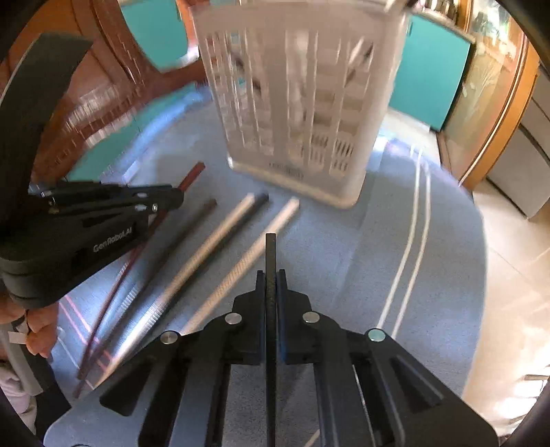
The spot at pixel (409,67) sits 79.1 cm from the camera.
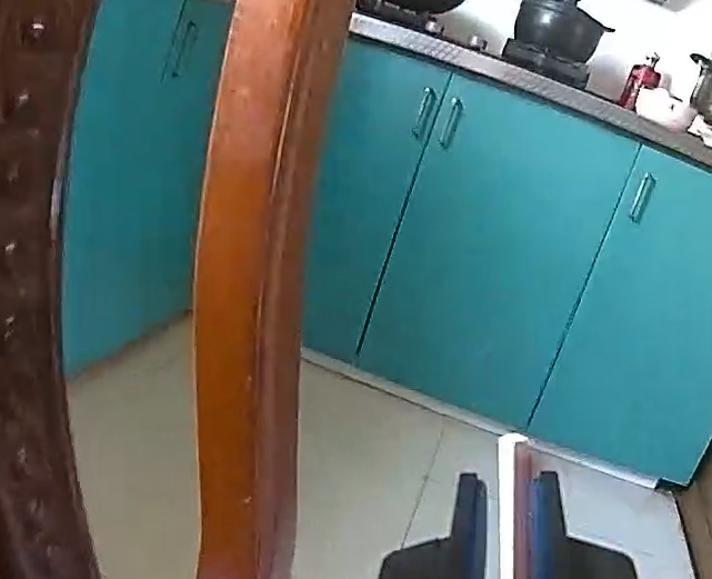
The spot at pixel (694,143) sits 126.0 cm from the camera.
